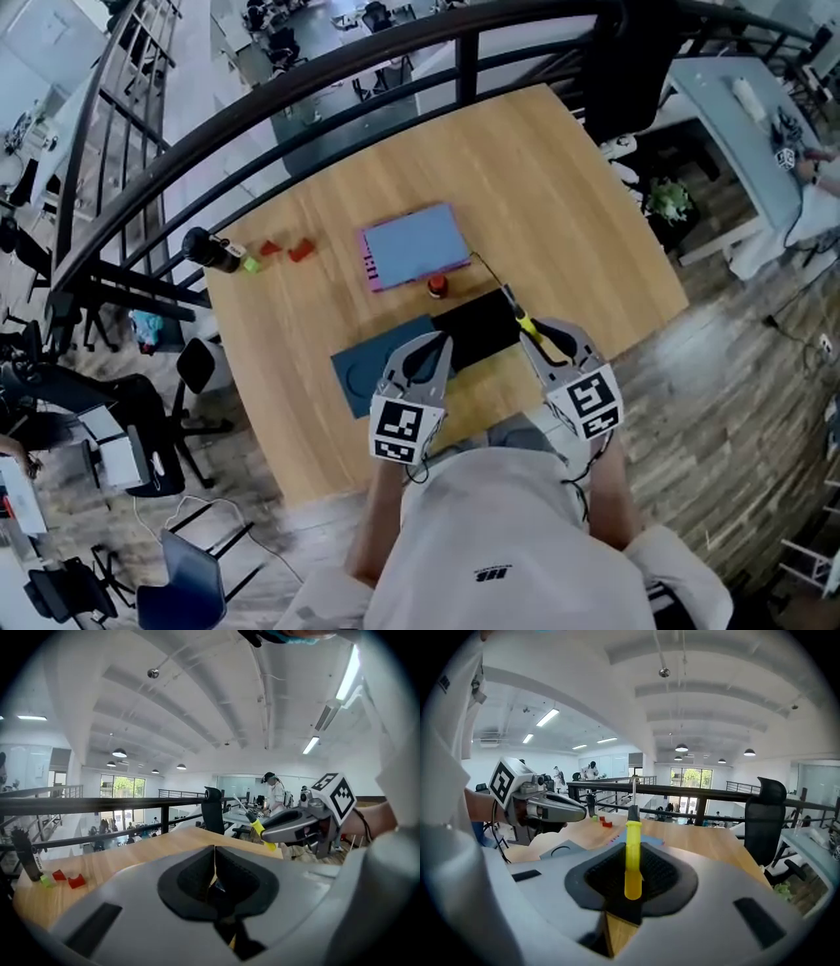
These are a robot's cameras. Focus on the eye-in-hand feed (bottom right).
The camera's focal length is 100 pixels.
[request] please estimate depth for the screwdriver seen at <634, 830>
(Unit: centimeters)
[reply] 11.4 centimeters.
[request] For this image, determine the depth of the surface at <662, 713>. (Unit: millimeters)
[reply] 3337 millimeters.
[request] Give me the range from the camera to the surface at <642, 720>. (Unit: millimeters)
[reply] 3375 millimeters.
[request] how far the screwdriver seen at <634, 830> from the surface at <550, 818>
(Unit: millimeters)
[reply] 157 millimeters.
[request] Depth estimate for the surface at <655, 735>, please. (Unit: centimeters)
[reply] 493.0 centimeters.
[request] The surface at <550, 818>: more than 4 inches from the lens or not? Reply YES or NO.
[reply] YES.
